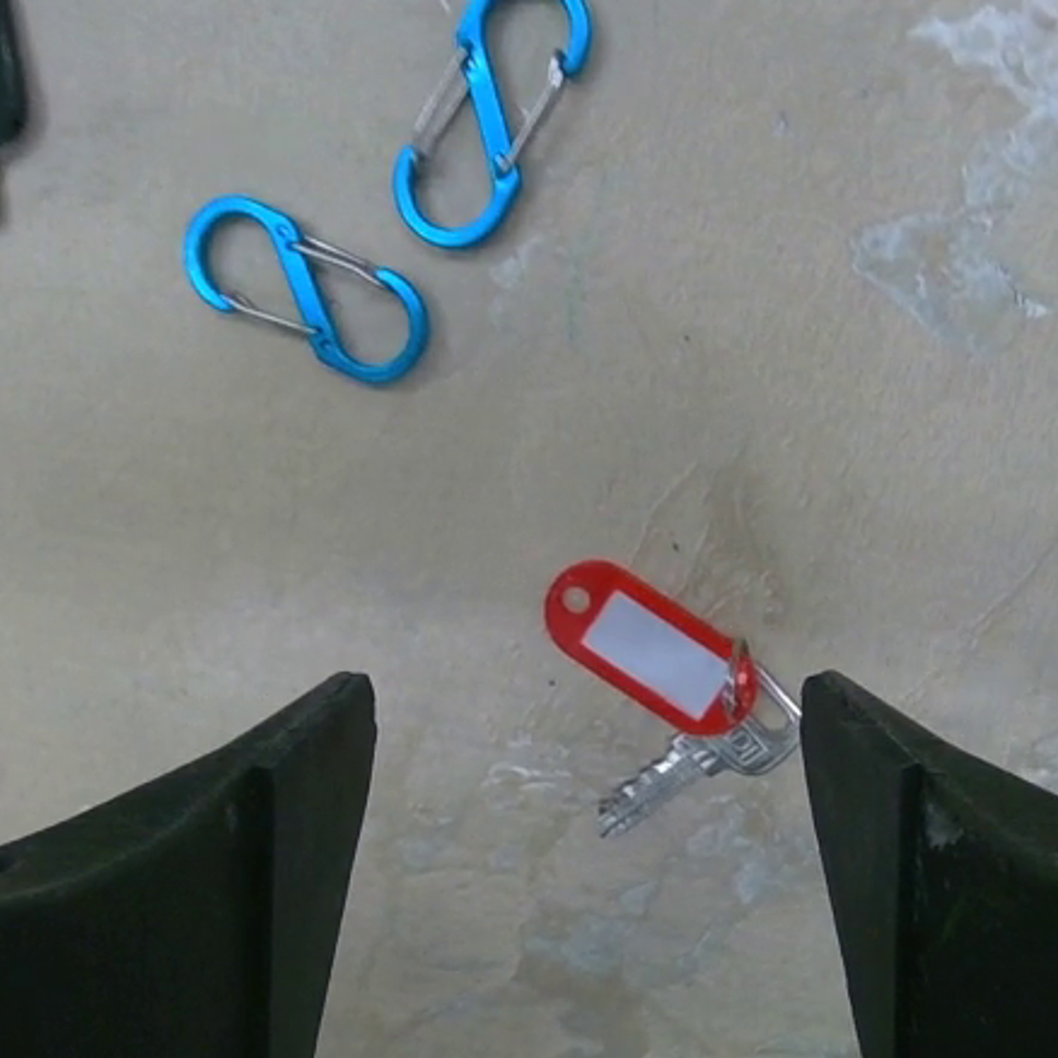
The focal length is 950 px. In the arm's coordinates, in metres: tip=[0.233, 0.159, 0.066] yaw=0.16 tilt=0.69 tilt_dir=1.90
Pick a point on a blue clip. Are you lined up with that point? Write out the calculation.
Blue clip: at (295, 252)
Where the gripper would land if lowered vertically: (622, 617)
Gap right in the picture: about -0.063 m
Gap up in the picture: about 0.073 m
Picture right, in the arm's axes = (cos(yaw), sin(yaw)) = (cos(0.16), sin(0.16)) = (0.987, 0.159)
Picture up, in the arm's axes = (-sin(yaw), cos(yaw)) = (-0.159, 0.987)
Move = gap right * picture right + gap up * picture up = -0.063 * (0.987, 0.159) + 0.073 * (-0.159, 0.987) = (-0.074, 0.062) m
Goal = tip + move = (0.233, 0.159) + (-0.074, 0.062) = (0.159, 0.221) m
Length of the move = sqrt((-0.074)^2 + 0.062^2) = 0.097 m
Lined up (within 0.02 m)? 0.097 >= 0.02, so no
